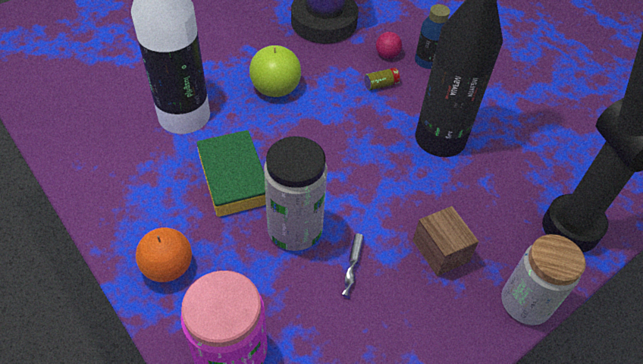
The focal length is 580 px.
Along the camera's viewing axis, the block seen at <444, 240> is 27 inches out.
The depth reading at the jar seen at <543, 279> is 24 inches.
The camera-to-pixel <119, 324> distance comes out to 65 inches.
